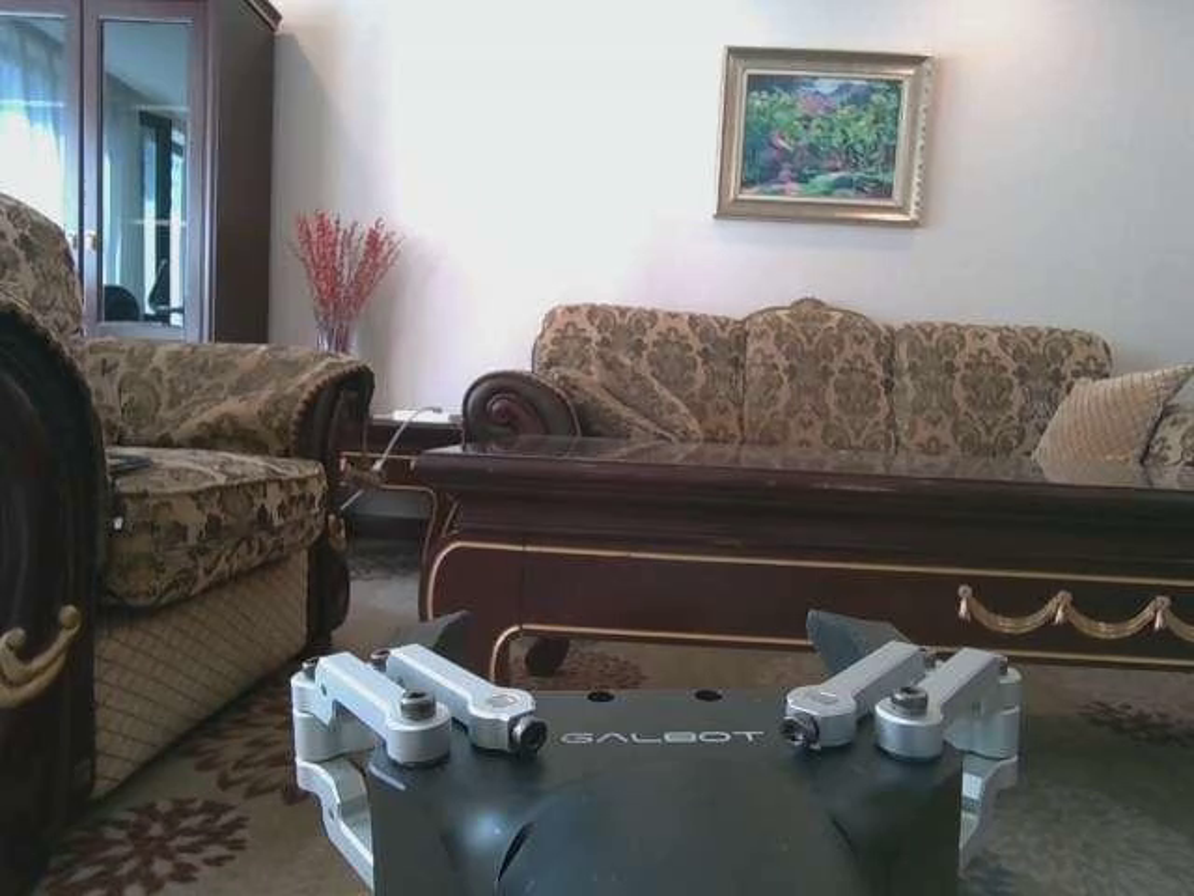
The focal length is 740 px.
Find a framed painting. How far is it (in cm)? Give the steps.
Location: (823, 126)
Endpoints: (722, 131), (924, 141)
Size in pixels = √((924 − 722)² + (141 − 131)²) = 202 px
Actual size ≈ 76.8 cm
Depth = focal length × actual size ÷ size in pixels = 740 × 76.8 ÷ 202 = 281.3 cm
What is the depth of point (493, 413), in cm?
202.8
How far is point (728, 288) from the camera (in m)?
2.873
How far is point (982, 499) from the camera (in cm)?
78.6
